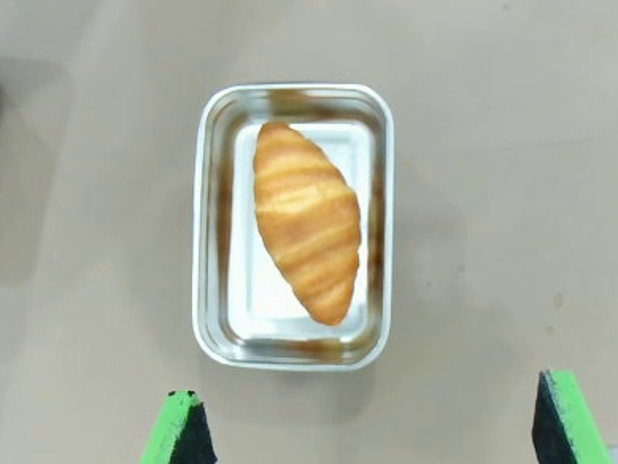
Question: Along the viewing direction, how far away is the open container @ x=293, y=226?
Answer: 37 cm.

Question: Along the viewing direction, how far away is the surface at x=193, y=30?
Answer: 44 cm.

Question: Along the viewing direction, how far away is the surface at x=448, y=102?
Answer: 41 cm.

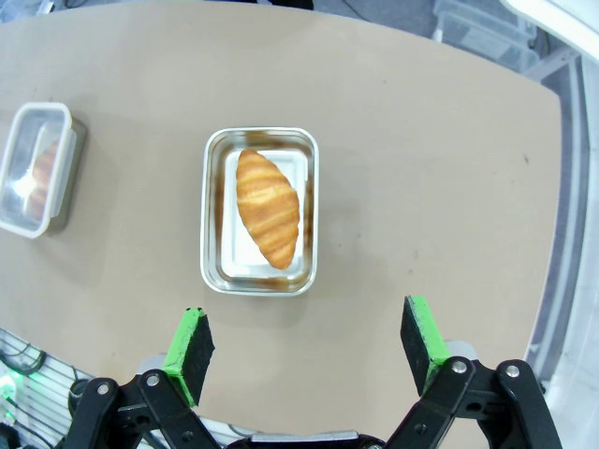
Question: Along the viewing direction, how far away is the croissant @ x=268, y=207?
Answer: 37 cm.

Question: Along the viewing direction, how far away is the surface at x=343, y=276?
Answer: 42 cm.

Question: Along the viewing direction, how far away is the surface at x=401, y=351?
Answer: 41 cm.

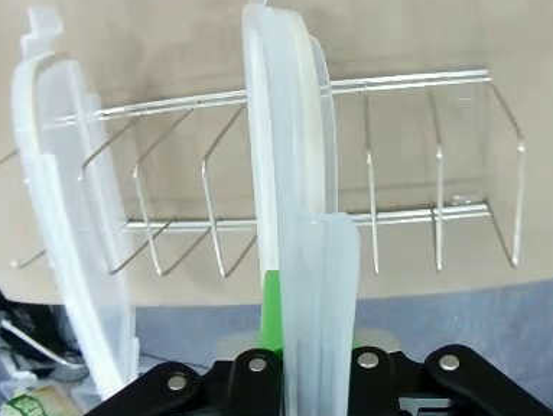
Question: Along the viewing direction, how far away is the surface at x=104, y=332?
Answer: 23 cm.

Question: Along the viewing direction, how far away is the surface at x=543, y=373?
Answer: 139 cm.

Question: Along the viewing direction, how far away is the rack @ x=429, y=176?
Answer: 33 cm.

